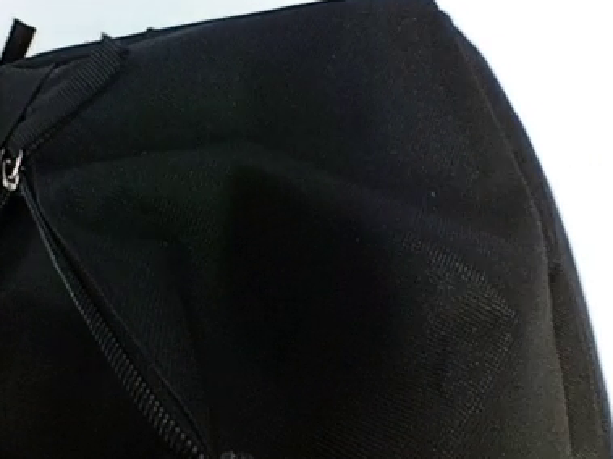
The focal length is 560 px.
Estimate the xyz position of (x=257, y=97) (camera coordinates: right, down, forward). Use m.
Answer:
(-0.019, -0.053, 0.218)

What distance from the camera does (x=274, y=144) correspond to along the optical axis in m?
0.21

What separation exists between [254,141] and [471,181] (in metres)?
0.08

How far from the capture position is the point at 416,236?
194 mm

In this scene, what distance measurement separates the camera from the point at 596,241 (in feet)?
1.01

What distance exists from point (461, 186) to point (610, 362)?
0.532 ft

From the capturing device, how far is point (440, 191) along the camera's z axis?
20.4 cm

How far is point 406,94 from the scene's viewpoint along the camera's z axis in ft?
0.73

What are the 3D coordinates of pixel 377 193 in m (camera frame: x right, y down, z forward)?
(0.026, -0.013, 0.203)

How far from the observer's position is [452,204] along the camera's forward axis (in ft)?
0.66

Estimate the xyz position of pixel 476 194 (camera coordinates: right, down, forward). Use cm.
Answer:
(6.4, -1.2, 20.4)

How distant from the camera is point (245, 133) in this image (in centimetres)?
21.2

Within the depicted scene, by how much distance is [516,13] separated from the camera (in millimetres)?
389

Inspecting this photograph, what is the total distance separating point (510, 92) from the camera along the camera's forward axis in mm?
357
